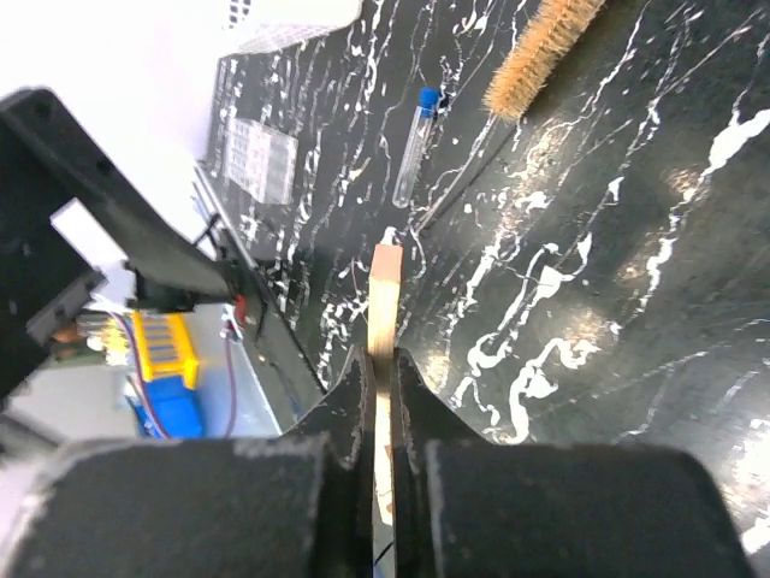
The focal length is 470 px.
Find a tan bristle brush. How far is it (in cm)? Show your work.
Location: (551, 33)
Edge pixels: (521, 36), (556, 62)
Size in the image = √((556 − 521)² + (62 − 36)²) = 44 px
Real size ≈ 2.4 cm
Distance from the camera = focal length × real size ÷ size in the image = 470 × 2.4 ÷ 44 = 25.6 cm
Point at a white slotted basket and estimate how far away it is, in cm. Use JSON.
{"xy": [260, 24], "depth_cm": 34.2}
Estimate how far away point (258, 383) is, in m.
0.648
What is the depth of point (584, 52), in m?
0.244
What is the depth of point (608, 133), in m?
0.237
